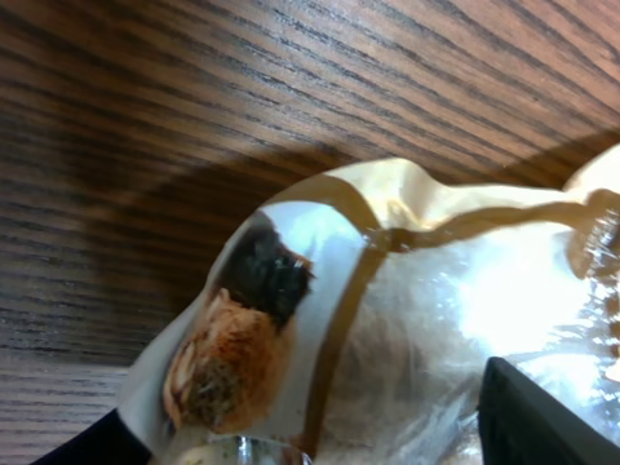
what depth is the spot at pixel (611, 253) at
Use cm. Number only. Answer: 10.4
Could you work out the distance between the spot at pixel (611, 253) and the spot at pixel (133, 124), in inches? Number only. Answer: 4.6
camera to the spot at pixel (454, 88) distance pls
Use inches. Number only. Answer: 3.5
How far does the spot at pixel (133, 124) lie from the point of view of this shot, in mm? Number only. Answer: 77
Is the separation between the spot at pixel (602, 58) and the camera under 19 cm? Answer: yes
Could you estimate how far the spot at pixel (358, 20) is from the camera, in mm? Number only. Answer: 79
